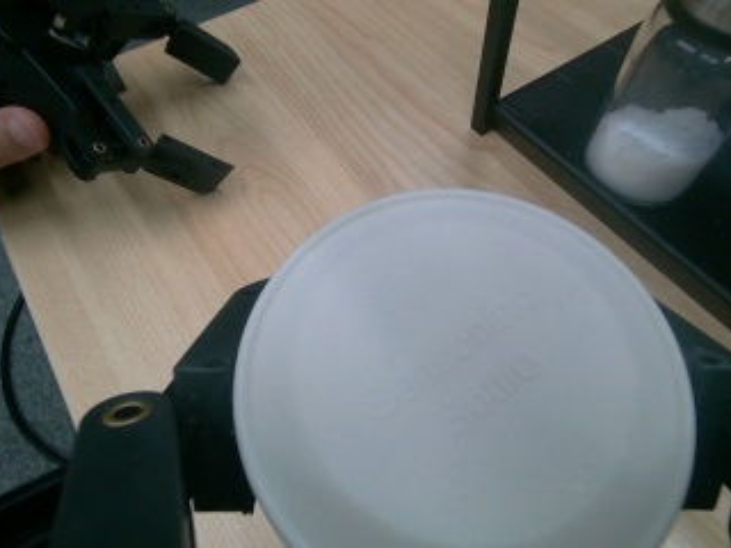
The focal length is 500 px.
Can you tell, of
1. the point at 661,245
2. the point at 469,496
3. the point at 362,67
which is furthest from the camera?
the point at 362,67

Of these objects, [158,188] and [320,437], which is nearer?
[320,437]

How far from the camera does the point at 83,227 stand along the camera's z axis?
0.865 feet

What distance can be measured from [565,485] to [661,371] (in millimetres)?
22

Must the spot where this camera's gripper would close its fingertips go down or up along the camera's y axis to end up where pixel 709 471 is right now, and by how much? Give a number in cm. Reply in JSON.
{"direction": "down", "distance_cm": 2.2}

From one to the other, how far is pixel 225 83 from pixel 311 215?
0.399 feet

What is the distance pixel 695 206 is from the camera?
23.6cm

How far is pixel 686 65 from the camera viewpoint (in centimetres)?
18.0

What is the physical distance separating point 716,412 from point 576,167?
204 mm

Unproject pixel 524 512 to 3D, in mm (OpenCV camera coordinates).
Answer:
(19, 29, 60)

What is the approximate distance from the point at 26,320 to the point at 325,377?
40.77 inches

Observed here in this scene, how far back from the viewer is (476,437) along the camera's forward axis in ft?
0.212

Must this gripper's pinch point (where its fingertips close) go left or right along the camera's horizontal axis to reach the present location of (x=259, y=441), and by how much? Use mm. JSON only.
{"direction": "left", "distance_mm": 27}

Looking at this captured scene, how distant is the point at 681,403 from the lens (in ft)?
0.213

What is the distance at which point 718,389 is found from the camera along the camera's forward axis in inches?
2.68

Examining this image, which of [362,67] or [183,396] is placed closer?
[183,396]

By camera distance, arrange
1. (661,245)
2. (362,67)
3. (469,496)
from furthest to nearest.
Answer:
1. (362,67)
2. (661,245)
3. (469,496)

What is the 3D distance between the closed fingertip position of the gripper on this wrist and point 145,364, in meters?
0.160

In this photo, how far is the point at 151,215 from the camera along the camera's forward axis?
0.266 meters

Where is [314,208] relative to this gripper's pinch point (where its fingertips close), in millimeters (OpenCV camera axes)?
(-40, -41, 151)

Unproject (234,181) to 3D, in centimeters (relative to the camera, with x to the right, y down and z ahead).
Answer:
(-7.2, -5.1, 27.6)

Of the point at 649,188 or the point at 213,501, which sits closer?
the point at 213,501

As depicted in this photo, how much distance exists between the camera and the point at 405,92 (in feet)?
1.011

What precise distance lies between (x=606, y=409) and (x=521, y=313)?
0.056ft

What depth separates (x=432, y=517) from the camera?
0.197 ft

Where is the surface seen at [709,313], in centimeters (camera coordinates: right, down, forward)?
(15.8, 1.8, 22.1)
